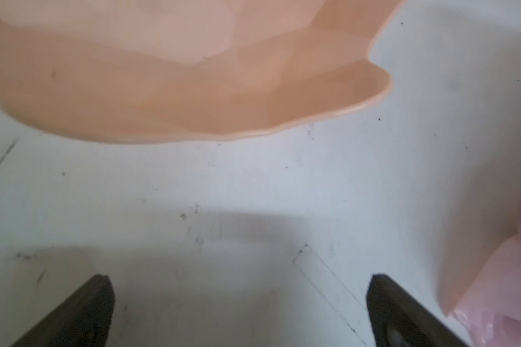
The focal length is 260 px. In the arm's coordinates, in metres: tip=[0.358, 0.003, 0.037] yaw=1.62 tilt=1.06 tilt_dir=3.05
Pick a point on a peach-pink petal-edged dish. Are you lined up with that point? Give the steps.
Peach-pink petal-edged dish: pixel (132, 24)
Where the gripper would land if lowered straight down: (225, 297)
Gap right in the image: about -0.065 m
Gap up in the image: about 0.132 m
Image right, in the arm's axes = (cos(yaw), sin(yaw)) = (cos(1.62), sin(1.62)) = (-0.049, 0.999)
Image up, in the arm's axes = (-sin(yaw), cos(yaw)) = (-0.999, -0.049)
Move = gap right * image right + gap up * image up = -0.065 * (-0.049, 0.999) + 0.132 * (-0.999, -0.049) = (-0.129, -0.071) m
New position = tip + move = (0.358, 0.003) + (-0.129, -0.071) = (0.229, -0.068) m
Length of the move = sqrt((-0.129)^2 + (-0.071)^2) = 0.147 m
Lined up (within 0.02 m)? 0.147 >= 0.02, so no
